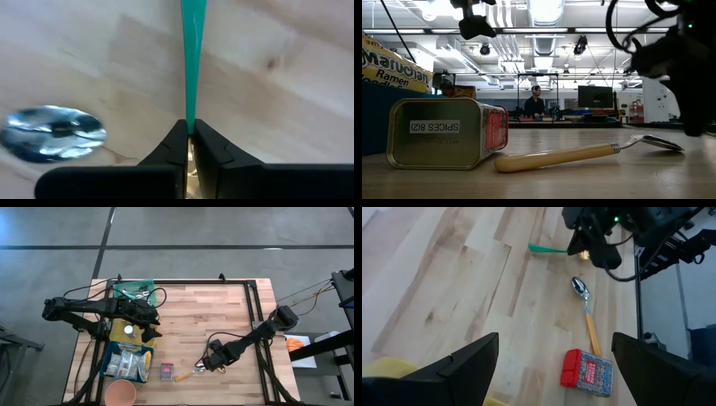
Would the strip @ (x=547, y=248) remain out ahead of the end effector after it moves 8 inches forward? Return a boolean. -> true
